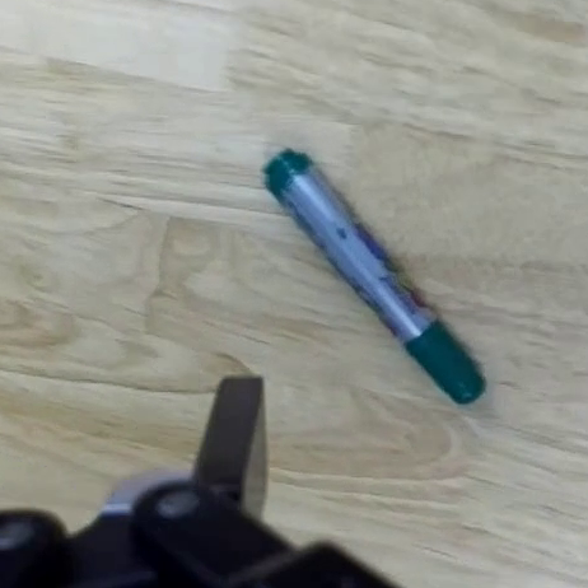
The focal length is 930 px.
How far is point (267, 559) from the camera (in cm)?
10.0
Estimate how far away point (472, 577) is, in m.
0.38
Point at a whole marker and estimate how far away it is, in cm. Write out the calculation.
Location: (362, 273)
Edges: (274, 155), (477, 400)
Apparent span = sqrt((477 - 274)^2 + (400 - 155)^2) = 318 px
True span: about 11.9 cm
Depth = focal length * true span / apparent span = 930 * 11.9 / 318 = 34.8 cm
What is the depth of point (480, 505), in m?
0.38
